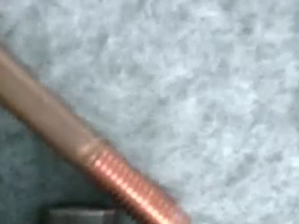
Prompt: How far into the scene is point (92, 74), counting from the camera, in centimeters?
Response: 11.6

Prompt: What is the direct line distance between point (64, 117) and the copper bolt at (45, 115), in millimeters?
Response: 4

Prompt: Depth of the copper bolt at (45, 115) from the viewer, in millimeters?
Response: 107

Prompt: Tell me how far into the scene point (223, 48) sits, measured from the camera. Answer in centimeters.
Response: 12.0

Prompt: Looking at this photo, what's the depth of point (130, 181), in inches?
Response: 4.2

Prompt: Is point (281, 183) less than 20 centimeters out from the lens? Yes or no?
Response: yes

